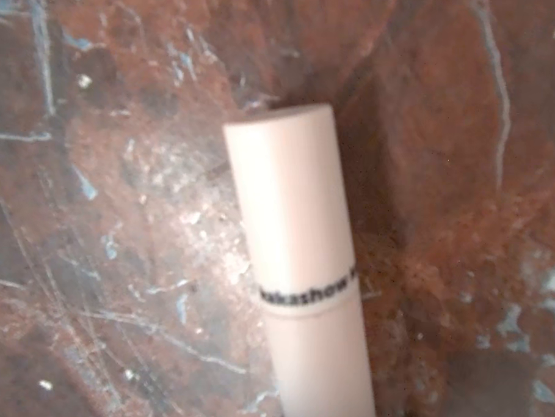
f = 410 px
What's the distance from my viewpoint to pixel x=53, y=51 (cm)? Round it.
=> The camera is 9 cm from pixel x=53, y=51.
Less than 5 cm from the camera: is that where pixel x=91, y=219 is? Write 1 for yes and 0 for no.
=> 0
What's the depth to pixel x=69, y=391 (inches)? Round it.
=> About 5 in.
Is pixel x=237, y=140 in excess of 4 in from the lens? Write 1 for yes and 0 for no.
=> 0
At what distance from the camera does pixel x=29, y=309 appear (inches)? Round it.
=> The camera is 4 in from pixel x=29, y=309.
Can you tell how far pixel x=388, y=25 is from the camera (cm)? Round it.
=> About 7 cm from the camera.
